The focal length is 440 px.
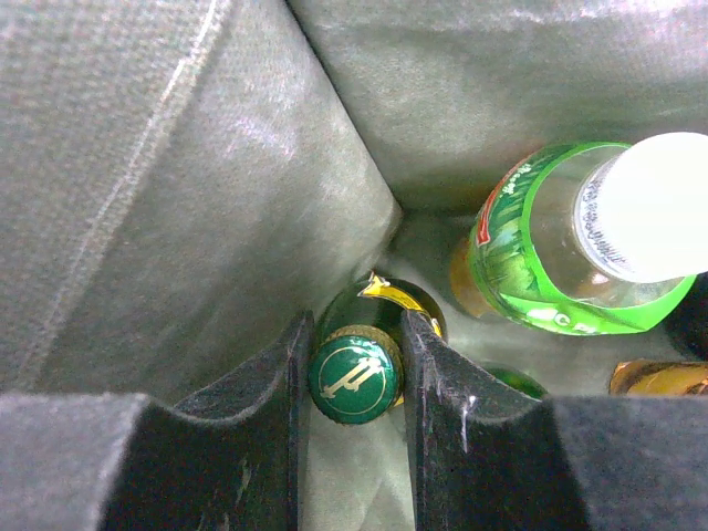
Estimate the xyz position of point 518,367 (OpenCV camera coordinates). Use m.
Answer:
(0.106, 0.065, 0.294)

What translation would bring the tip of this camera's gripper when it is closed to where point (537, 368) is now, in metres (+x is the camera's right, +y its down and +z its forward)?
(0.120, 0.050, 0.142)

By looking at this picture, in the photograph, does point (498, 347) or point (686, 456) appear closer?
point (686, 456)

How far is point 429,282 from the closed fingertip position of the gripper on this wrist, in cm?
16.4

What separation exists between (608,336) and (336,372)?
260 millimetres

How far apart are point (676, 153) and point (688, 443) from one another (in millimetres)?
75

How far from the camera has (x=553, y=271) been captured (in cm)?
11.7

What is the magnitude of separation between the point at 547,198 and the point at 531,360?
205 mm

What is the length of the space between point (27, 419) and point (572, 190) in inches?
4.48

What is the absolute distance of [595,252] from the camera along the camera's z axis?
3.82 inches

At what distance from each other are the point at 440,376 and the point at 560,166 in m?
0.071

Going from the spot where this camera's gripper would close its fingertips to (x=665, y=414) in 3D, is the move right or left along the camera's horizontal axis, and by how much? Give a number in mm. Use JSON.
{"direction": "right", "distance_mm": 25}

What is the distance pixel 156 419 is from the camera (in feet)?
0.111

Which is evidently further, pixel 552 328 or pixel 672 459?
pixel 552 328

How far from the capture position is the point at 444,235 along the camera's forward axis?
30.6 cm

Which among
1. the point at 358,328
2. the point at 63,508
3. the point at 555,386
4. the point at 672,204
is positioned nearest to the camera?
the point at 63,508

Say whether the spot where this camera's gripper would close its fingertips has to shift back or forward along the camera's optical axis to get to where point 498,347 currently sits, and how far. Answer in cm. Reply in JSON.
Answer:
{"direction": "forward", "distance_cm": 14.8}

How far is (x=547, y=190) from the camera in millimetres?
117

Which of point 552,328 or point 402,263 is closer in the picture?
point 552,328

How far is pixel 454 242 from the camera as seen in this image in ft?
0.999

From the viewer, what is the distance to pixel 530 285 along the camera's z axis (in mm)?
127

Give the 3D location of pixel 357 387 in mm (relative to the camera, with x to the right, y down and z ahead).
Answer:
(-1, 29, 109)

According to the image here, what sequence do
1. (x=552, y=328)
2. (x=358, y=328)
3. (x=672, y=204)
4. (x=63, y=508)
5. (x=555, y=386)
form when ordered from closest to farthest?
(x=63, y=508)
(x=672, y=204)
(x=358, y=328)
(x=552, y=328)
(x=555, y=386)

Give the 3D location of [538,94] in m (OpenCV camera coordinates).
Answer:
(0.044, -0.044, 0.108)

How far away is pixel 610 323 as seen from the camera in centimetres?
13.1

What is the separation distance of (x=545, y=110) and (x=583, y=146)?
17 mm

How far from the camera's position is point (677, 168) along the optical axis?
85 mm
